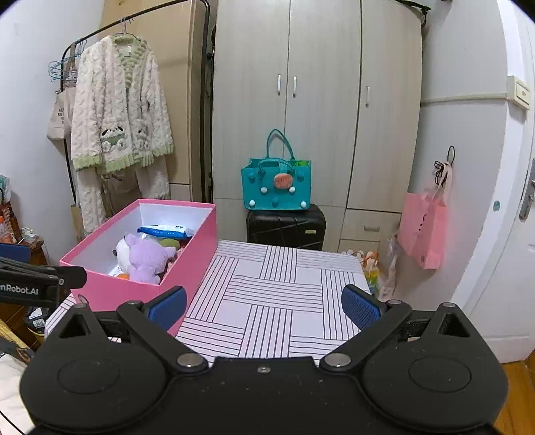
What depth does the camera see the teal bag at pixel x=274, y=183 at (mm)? 1052 mm
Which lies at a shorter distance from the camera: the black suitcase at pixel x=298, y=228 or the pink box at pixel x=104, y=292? the pink box
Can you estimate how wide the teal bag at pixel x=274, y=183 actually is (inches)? 11.5 in
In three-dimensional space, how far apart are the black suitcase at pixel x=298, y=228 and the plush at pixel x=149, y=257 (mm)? 766 mm
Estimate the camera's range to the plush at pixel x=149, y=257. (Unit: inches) 16.3 in
